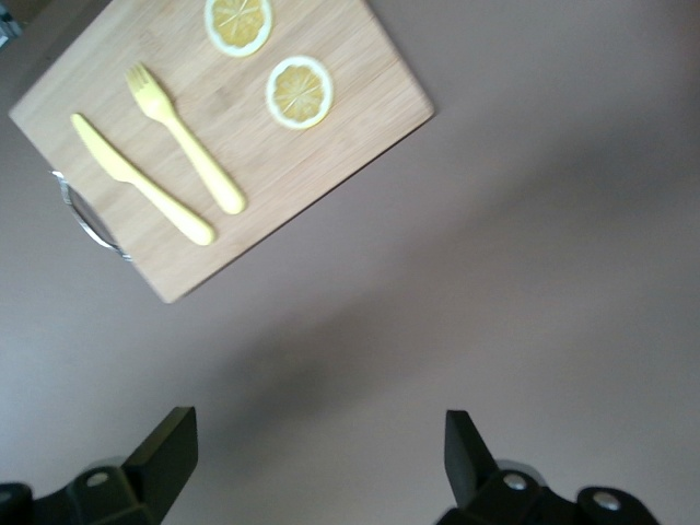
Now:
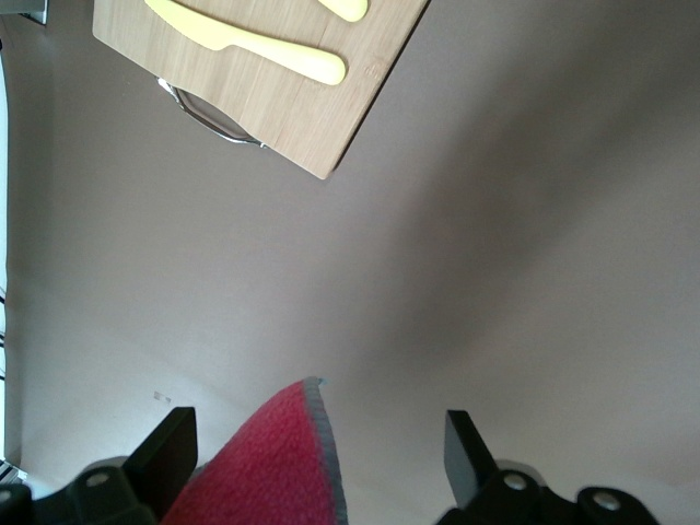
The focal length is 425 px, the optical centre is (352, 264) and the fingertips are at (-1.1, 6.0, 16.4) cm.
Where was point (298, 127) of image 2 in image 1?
[162, 259]
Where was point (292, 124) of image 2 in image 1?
[159, 254]
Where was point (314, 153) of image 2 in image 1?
[169, 281]
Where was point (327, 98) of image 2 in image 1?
[192, 250]
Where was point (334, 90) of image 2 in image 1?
[199, 247]
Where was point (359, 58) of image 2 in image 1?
[225, 236]
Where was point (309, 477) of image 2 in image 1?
out of view
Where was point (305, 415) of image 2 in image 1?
out of view
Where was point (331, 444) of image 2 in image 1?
out of view
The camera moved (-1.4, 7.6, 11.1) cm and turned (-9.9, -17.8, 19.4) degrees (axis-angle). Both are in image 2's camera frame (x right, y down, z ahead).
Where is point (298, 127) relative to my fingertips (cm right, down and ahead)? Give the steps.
Same point in image 1: (162, 259)
Lens distortion: small
Without the rotation = (162, 259) rotated by (9.9, 17.8, -19.4) degrees = (299, 227)
Disparity in y = 227 - 127 = 100 px
Pixels from centre = 227 - 264 = -37 px
Depth = (focal length × move down - pixels from centre × move ahead) / disparity = (425 × 7.6 - (-37) × 11.1) / 100 = (3230 - (-410.7)) / 100 = 3640.7 / 100 = 36.4 cm
Right of the camera = (x - centre x) × depth / focal length = (298 - 352) × 36.4 / 425 = -4.6 cm
Down from the camera = (y - centre y) × depth / focal length = (127 - 264) × 36.4 / 425 = -11.7 cm
From the fingertips = (right, down, depth) - fingertips = (-4.6, -11.7, 36.4) - (-1.1, 6.0, 16.4) = (-3.5, -17.7, 20.0) cm
Between the fingers? no
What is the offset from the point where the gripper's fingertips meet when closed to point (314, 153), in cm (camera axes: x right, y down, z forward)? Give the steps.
Same point in image 1: (169, 281)
Lens distortion: small
Without the rotation = (169, 281) rotated by (9.9, 17.8, -19.4) degrees = (312, 244)
Disparity in y = 244 - 153 = 91 px
Pixels from centre = 244 - 264 = -20 px
Depth = (focal length × move down - pixels from centre × move ahead) / disparity = (425 × 7.6 - (-20) × 11.1) / 91 = (3230 - (-222)) / 91 = 3452 / 91 = 37.9 cm
Right of the camera = (x - centre x) × depth / focal length = (314 - 352) × 37.9 / 425 = -3.4 cm
Down from the camera = (y - centre y) × depth / focal length = (153 - 264) × 37.9 / 425 = -9.9 cm
From the fingertips = (right, down, depth) - fingertips = (-3.4, -9.9, 37.9) - (-1.1, 6.0, 16.4) = (-2.3, -15.9, 21.5) cm
Between the fingers? no
